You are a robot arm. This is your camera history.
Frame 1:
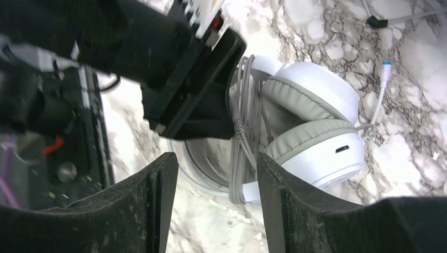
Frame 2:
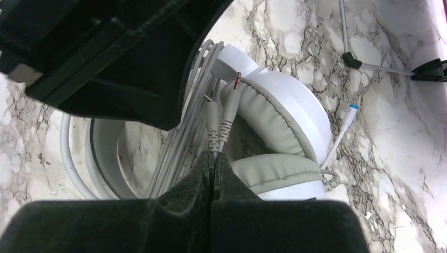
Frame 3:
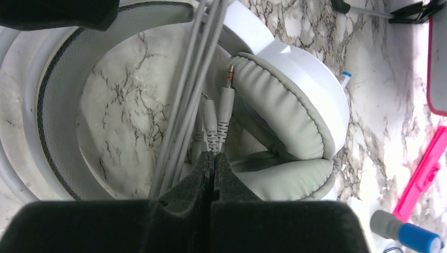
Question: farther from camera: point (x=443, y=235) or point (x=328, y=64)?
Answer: point (x=443, y=235)

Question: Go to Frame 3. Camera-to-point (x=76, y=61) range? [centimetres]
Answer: 14

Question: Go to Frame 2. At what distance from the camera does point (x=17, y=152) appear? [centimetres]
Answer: 22

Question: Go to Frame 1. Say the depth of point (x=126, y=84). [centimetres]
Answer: 39

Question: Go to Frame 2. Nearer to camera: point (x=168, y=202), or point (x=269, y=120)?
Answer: point (x=168, y=202)

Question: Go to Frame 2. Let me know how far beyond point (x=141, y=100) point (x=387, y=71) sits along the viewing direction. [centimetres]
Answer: 18

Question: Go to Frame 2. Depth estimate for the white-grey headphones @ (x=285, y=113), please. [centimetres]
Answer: 16

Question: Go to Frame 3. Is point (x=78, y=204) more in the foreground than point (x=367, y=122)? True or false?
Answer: true

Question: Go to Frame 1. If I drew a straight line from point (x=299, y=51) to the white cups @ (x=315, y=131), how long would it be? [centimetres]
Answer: 17

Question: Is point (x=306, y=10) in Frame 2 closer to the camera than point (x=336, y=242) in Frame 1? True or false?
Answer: false

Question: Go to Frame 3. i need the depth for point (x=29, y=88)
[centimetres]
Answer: 16

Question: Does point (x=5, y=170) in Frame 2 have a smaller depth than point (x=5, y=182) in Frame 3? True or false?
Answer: false

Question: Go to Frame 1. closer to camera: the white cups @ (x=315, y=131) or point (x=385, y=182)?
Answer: white cups @ (x=315, y=131)

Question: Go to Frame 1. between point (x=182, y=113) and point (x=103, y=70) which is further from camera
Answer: point (x=182, y=113)

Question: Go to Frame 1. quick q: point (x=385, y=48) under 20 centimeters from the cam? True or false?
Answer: false

